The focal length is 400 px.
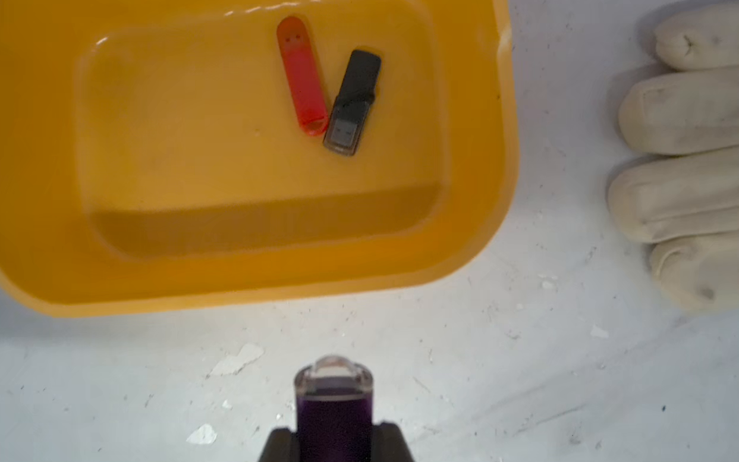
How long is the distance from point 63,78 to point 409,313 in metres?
0.246

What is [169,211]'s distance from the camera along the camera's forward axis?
233 mm

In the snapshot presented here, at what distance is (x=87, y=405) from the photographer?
23.8 centimetres

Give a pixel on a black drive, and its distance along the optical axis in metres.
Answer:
(353, 103), 0.222 metres

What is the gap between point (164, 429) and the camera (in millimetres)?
237

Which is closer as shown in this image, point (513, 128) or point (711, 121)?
point (513, 128)

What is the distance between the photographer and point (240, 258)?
9.05 inches

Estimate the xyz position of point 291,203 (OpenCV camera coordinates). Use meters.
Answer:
(-0.047, -0.016, 0.232)

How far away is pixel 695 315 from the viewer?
0.234m

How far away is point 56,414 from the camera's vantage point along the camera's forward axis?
0.781 feet

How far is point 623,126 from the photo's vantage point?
22.7 centimetres

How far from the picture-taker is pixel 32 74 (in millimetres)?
207

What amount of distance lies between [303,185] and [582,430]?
0.201 meters

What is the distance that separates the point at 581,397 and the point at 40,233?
0.309m

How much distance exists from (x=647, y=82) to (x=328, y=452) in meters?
0.233

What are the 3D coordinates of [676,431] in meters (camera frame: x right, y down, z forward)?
(0.163, 0.100, 0.235)

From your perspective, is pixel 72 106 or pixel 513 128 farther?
pixel 72 106

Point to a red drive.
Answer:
(301, 77)
